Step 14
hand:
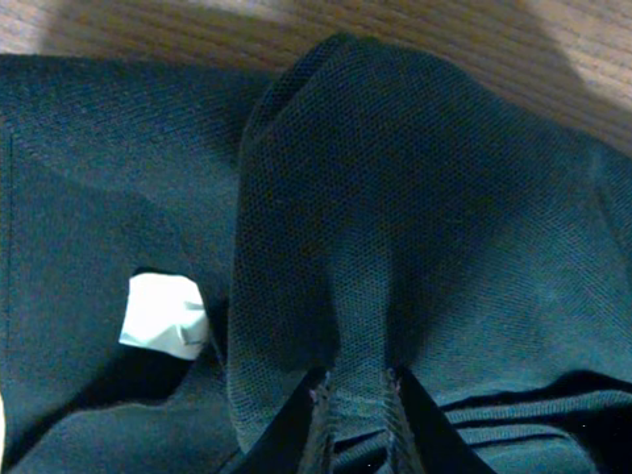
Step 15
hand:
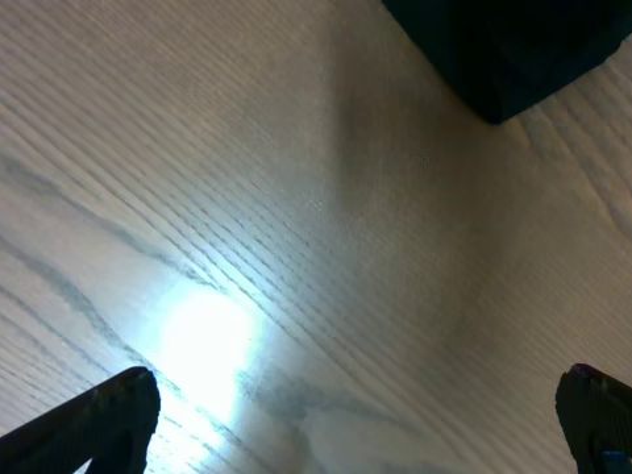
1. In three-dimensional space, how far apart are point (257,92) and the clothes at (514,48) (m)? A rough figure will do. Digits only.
0.14
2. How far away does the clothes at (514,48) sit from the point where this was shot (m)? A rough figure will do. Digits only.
0.22
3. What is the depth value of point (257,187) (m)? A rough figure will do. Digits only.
0.25
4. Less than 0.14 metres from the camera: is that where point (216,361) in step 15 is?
no
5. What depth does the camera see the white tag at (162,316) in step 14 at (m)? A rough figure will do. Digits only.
0.15
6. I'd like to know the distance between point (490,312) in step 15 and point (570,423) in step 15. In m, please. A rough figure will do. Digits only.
0.18
